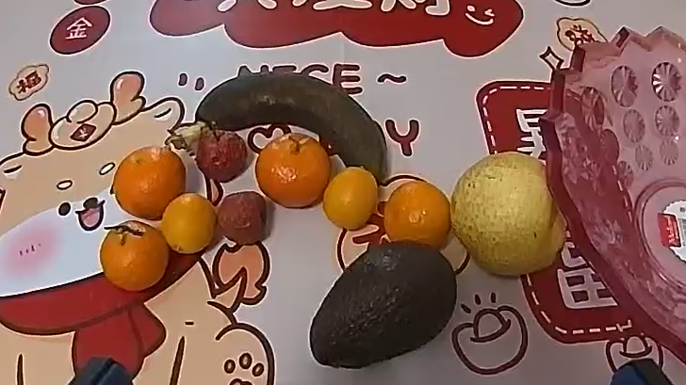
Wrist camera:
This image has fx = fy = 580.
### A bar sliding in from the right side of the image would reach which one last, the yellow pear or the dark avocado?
The dark avocado

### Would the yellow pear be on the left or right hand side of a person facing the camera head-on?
Left

